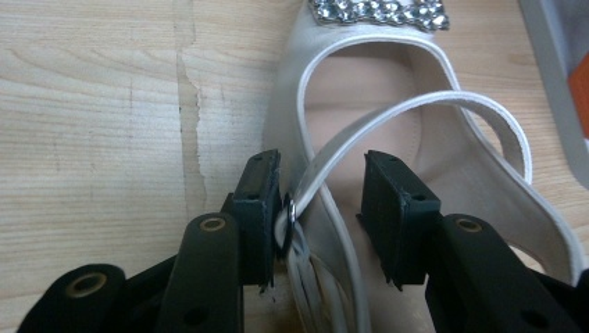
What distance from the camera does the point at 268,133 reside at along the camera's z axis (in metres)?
0.133

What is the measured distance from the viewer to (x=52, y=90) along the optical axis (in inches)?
5.09

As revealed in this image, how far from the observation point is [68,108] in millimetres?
129

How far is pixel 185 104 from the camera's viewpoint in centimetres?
13.9

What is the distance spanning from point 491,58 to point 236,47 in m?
0.151

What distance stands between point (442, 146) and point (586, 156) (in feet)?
0.322

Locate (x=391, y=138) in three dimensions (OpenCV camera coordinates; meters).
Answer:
(0.049, -0.015, 0.153)

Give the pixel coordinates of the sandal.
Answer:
(389, 104)

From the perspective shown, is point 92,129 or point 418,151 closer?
point 92,129

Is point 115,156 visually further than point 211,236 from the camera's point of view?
Yes

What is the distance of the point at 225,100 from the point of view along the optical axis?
0.143m

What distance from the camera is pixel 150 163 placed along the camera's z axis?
0.428ft

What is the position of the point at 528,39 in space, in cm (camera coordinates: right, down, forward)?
(14.9, -8.1, 19.1)

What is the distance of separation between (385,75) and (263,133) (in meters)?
0.072

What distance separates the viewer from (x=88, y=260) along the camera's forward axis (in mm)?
118

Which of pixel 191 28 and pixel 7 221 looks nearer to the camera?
pixel 7 221

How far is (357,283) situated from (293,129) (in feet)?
0.164

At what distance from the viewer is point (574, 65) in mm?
178
